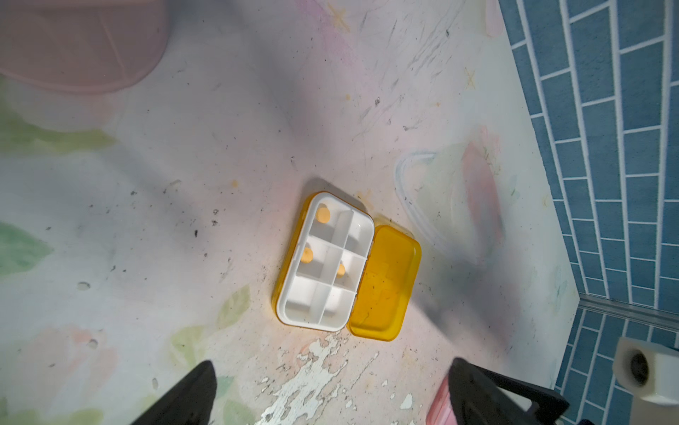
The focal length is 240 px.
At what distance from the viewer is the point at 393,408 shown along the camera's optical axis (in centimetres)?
26.8

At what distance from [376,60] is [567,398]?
94.3 centimetres

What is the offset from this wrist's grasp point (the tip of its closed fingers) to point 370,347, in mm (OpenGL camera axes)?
(39, -62, -144)

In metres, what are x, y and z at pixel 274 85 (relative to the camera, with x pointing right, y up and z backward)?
(-0.040, 0.093, -0.165)

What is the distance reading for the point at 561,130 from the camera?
0.423 meters

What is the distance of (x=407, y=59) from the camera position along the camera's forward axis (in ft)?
0.764

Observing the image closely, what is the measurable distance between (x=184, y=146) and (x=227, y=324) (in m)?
0.109

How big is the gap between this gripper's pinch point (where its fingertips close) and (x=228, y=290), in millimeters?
95

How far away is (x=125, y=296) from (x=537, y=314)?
68.6cm

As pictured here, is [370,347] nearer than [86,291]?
No

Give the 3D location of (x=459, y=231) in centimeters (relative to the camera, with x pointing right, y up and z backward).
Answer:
(16.7, -0.5, -31.0)

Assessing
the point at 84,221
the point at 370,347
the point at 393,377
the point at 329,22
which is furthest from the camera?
the point at 393,377

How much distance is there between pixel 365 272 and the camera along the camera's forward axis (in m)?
0.226

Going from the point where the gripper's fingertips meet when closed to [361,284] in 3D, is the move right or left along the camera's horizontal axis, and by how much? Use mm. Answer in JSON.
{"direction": "right", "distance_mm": 27}

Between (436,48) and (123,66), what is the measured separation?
27.6 cm

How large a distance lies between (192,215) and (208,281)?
4.0 centimetres

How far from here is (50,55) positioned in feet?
0.358

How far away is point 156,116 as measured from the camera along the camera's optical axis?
131 millimetres

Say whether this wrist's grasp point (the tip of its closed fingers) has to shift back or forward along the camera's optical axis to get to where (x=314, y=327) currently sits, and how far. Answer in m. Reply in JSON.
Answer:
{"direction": "forward", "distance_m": 0.097}

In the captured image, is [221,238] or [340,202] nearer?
[221,238]

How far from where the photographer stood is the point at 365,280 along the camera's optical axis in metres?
0.227

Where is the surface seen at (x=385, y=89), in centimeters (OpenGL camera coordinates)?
(5.0, 12.1, -22.1)

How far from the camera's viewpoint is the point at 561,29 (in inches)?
12.95

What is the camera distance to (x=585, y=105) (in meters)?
0.378

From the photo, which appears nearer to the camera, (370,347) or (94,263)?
(94,263)

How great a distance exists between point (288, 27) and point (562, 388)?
100.6 centimetres

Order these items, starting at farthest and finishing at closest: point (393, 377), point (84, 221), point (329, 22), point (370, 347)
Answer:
point (393, 377), point (370, 347), point (329, 22), point (84, 221)
